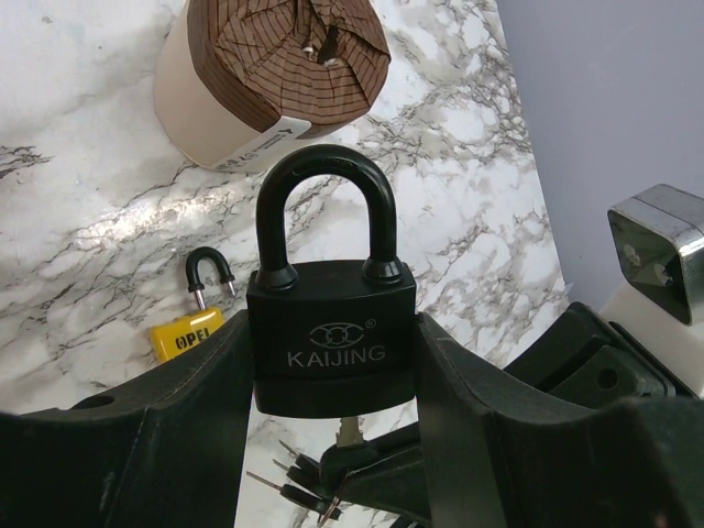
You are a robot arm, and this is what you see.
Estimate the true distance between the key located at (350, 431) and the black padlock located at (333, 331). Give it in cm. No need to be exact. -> approx 6 centimetres
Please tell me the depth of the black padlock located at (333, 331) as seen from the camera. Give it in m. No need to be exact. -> Its depth is about 0.13 metres.
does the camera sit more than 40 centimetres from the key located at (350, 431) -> no
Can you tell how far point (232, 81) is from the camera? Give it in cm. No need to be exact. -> 21 centimetres, roughly.
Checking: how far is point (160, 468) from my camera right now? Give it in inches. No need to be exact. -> The camera is 3 inches from point (160, 468).
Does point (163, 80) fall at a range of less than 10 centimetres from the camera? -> no
